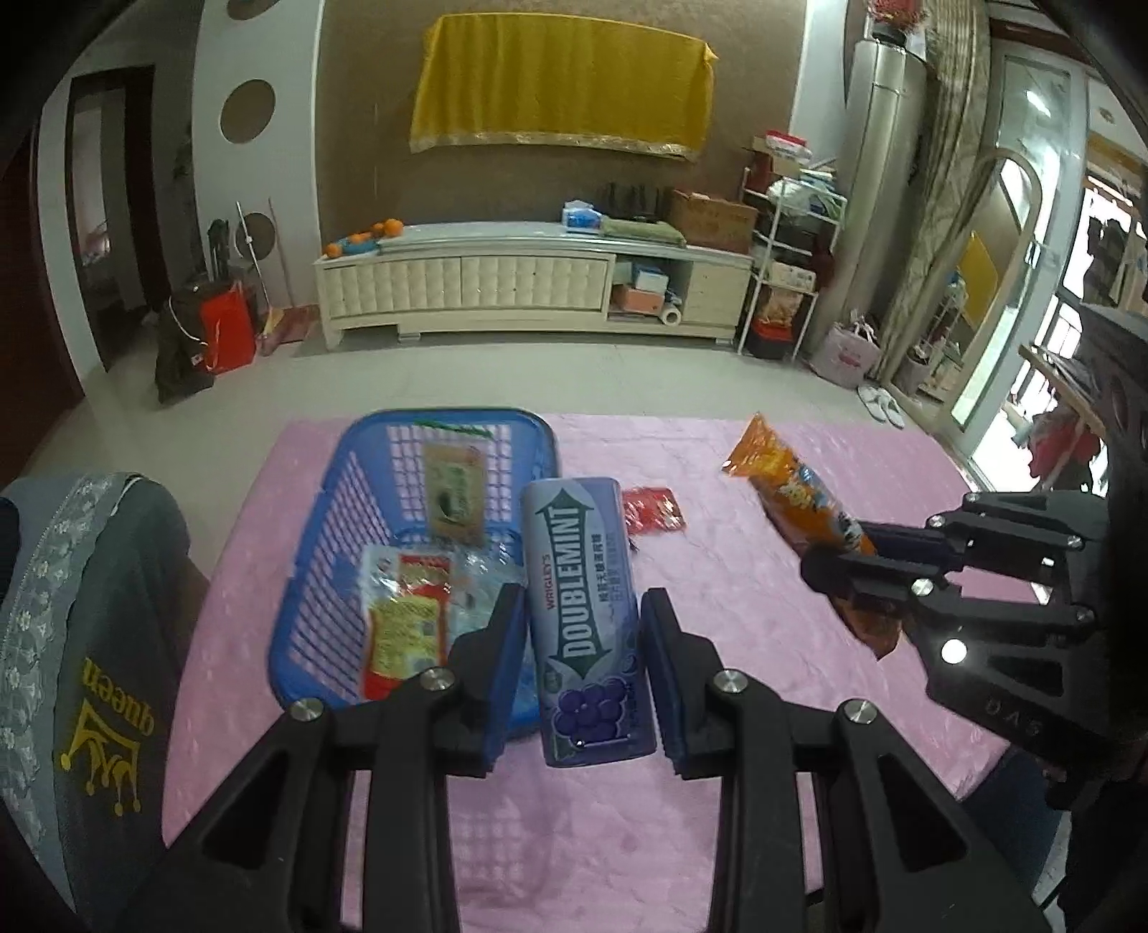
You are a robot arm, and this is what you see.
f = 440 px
Left/right direction to push the brown packet at (453, 489) to the small red packet at (651, 509): right.
direction to move the blue basket at (316, 575) to reach the purple Doublemint gum pack, left or right: right
The way the red-and-yellow packet at (406, 618) must go, vertically in the frame, to land at the white TV cabinet at (532, 288) is up.
The white TV cabinet at (532, 288) is the target; the vertical direction the small red packet at (651, 509) needs to travel in the image is up.
The vertical direction in the picture that takes the blue basket at (316, 575) to the white TV cabinet at (532, 288) is up.
In distance from the camera, the white TV cabinet at (532, 288) compared with the blue basket at (316, 575) is farther.
the depth move for the white TV cabinet at (532, 288) to reach the brown packet at (453, 489), relative to the camera, is closer
toward the red-and-yellow packet at (406, 618), the camera-relative depth direction for the white TV cabinet at (532, 288): closer
